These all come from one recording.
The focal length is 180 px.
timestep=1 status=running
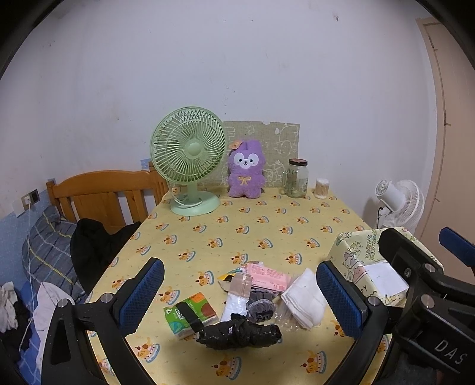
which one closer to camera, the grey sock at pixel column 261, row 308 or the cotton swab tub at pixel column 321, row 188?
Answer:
the grey sock
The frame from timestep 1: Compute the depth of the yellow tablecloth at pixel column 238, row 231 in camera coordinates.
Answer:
472 mm
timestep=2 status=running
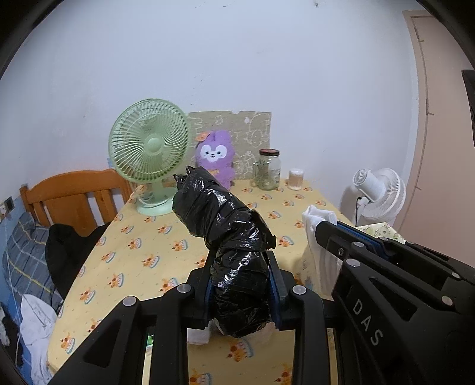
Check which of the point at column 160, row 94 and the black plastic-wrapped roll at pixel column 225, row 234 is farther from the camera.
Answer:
the point at column 160, row 94
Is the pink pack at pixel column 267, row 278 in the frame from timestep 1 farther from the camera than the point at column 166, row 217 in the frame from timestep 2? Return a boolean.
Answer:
false
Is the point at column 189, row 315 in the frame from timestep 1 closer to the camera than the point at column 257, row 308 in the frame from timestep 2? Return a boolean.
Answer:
false
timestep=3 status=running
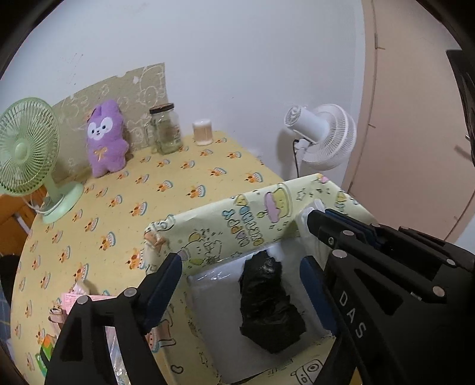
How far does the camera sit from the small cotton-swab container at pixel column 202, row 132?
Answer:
484 mm
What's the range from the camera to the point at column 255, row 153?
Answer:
759 mm
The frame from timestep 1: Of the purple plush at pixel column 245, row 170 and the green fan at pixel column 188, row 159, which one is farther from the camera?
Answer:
the purple plush
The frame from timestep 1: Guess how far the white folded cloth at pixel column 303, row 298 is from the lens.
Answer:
224 mm
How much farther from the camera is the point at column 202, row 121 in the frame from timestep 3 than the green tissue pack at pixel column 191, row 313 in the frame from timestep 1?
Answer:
248 mm
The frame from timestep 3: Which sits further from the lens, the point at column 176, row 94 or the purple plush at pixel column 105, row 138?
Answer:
the point at column 176, row 94
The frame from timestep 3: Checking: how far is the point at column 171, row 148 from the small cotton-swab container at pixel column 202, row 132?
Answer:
101 mm
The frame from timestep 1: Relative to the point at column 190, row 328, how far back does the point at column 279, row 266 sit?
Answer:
141 mm
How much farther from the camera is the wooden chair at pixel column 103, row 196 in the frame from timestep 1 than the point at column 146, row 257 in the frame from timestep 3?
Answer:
621 mm
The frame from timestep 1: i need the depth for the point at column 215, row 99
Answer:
615 mm
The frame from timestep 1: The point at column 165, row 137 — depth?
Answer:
403 mm
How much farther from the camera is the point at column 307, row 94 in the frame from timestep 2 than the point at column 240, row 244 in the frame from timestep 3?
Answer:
410 mm
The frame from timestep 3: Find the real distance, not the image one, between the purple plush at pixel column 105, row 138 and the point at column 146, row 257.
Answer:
452 mm
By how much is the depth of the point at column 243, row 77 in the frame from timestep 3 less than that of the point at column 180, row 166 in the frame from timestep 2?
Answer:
152 mm
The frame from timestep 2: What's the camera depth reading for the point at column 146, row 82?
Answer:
495 mm
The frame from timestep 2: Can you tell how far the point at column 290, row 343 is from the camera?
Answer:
194 mm
